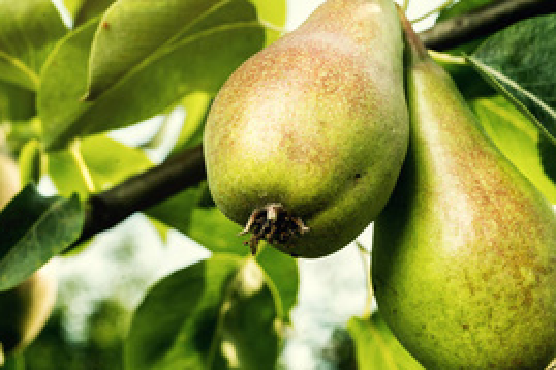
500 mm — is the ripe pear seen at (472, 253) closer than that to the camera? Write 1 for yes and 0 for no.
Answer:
1
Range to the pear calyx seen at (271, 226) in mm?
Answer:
around 303 mm
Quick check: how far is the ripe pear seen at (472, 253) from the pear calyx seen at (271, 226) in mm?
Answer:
around 49 mm
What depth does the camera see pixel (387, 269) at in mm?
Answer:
around 321 mm
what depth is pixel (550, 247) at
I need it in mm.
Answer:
around 315 mm
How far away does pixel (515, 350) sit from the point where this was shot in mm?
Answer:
around 308 mm
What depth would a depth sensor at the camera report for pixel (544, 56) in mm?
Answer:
around 352 mm
